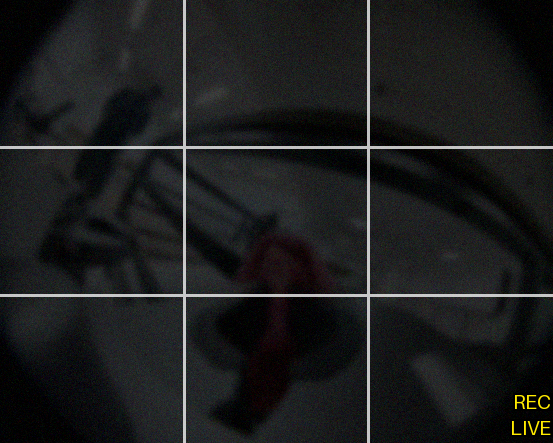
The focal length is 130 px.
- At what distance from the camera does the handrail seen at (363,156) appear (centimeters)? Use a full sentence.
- The z-distance from the camera to the handrail seen at (363,156) is 12.1 centimetres.
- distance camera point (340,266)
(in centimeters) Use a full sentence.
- The picture puts point (340,266) at a depth of 621.4 centimetres.
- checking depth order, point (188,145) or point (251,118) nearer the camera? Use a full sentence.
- Between point (188,145) and point (251,118), the one closer to the camera is point (251,118).
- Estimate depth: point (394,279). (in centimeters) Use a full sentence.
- Measured from the camera, point (394,279) is 495.0 centimetres away.
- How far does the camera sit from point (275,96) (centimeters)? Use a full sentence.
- Point (275,96) is at a depth of 113.3 centimetres.
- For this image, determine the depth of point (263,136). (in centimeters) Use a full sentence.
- The distance from the camera to point (263,136) is 17.6 centimetres.
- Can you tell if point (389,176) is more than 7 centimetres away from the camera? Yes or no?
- yes
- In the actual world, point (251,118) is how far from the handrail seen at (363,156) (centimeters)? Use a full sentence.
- Point (251,118) and the handrail seen at (363,156) sit about 17.8 centimetres from each other.
